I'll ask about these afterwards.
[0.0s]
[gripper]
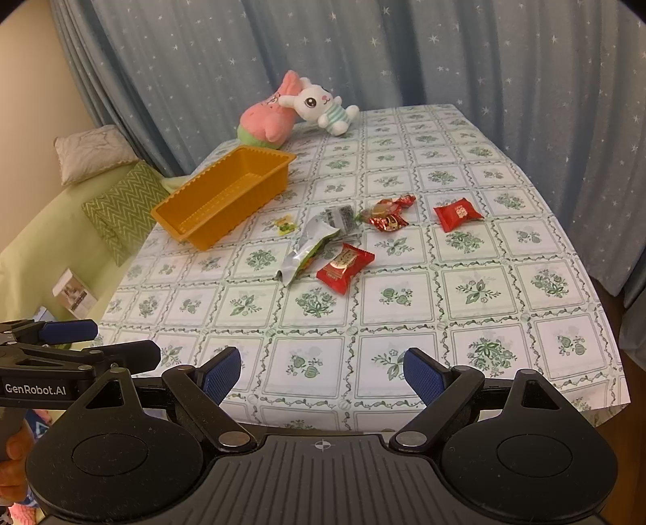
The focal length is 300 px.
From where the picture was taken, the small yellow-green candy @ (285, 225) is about 49.2 cm away.
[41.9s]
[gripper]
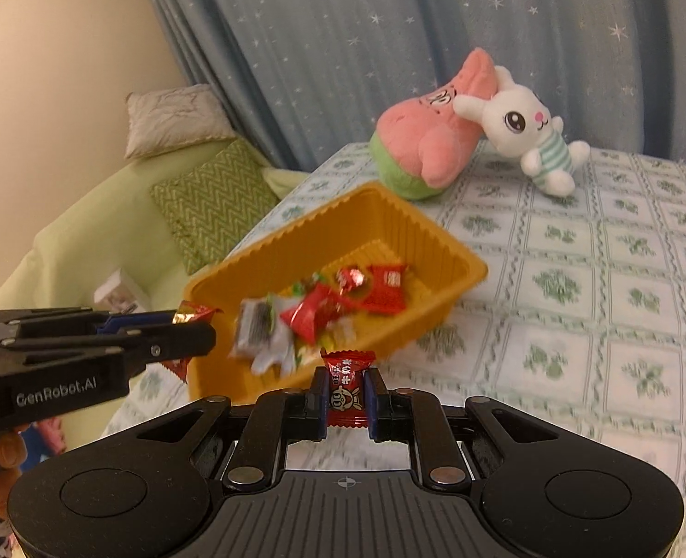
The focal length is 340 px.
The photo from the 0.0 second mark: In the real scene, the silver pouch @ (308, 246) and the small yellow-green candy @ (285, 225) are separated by 9.9 cm, point to point.
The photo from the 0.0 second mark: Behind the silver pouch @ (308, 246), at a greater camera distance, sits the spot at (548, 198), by 42.1 cm.
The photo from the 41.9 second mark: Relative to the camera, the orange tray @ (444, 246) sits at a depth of 30.1 cm.
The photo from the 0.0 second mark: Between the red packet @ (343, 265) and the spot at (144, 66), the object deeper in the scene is the spot at (144, 66).
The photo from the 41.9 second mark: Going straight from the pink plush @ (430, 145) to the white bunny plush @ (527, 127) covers 13.1 cm.
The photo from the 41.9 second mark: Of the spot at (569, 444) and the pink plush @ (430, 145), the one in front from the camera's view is the spot at (569, 444).
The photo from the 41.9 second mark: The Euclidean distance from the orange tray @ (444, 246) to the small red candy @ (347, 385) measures 20.3 cm.
